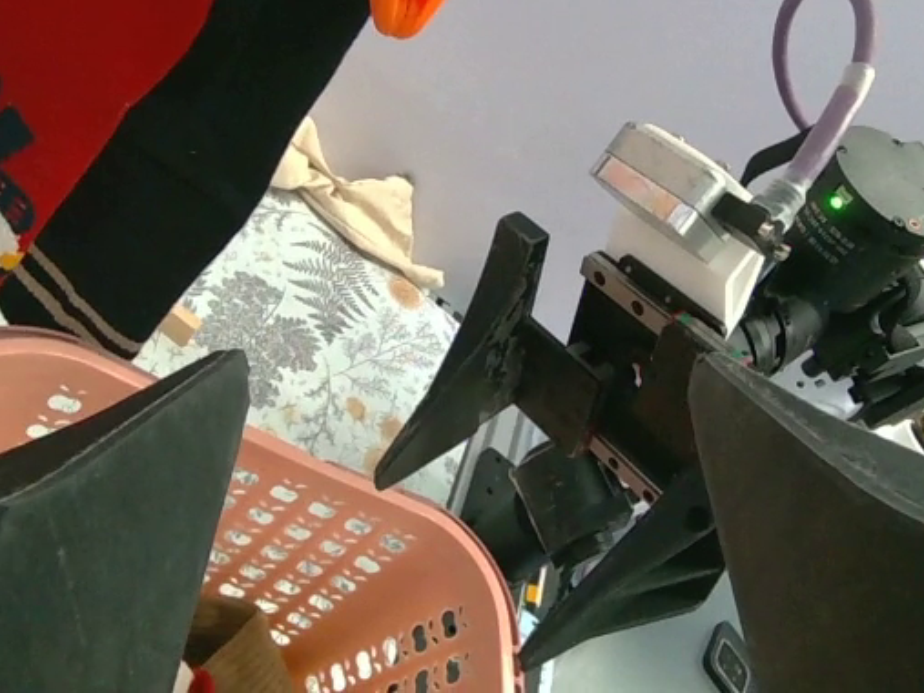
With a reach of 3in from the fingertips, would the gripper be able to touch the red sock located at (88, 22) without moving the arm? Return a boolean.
False
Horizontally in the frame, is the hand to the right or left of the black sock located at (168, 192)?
Right.
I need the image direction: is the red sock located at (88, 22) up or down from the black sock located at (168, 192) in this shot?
Up.
